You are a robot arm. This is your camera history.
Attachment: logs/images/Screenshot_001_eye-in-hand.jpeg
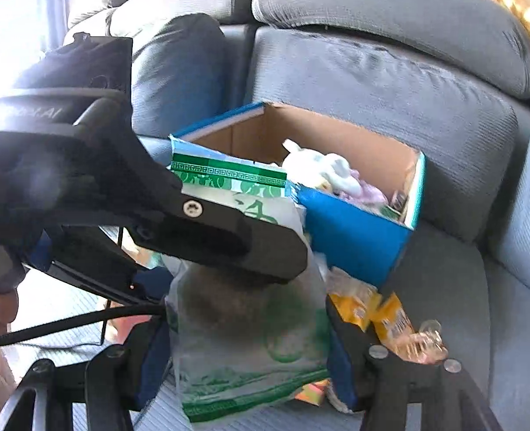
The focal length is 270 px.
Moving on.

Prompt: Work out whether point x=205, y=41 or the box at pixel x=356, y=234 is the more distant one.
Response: Point x=205, y=41

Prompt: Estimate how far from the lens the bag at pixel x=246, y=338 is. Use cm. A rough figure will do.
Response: 8 cm

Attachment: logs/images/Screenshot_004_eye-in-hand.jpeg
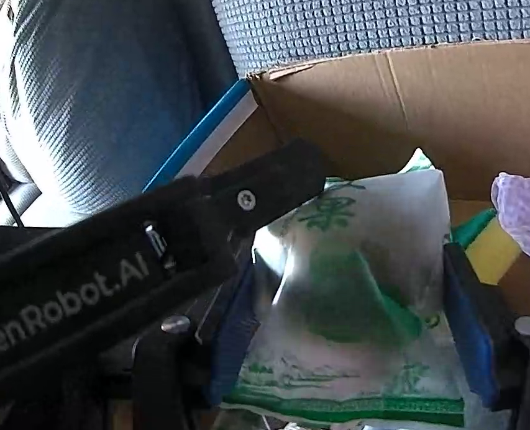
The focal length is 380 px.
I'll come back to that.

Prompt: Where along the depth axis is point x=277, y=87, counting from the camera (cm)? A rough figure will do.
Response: 26 cm

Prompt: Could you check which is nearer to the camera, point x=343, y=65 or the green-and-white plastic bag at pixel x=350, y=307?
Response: The green-and-white plastic bag at pixel x=350, y=307

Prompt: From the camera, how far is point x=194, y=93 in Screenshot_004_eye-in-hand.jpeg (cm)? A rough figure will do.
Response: 44 cm

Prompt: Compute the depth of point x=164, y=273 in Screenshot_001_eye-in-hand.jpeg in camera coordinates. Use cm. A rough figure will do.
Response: 12 cm

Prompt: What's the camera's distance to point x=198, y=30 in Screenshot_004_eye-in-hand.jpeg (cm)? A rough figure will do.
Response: 43 cm

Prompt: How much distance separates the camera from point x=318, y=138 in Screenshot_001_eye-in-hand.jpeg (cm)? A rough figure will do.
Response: 48 cm

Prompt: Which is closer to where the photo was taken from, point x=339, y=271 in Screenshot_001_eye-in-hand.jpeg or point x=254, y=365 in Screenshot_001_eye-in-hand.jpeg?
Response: Point x=254, y=365 in Screenshot_001_eye-in-hand.jpeg

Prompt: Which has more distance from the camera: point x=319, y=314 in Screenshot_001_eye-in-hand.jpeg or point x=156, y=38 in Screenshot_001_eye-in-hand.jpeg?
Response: Point x=156, y=38 in Screenshot_001_eye-in-hand.jpeg

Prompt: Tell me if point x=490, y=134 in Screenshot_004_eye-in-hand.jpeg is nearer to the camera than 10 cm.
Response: No

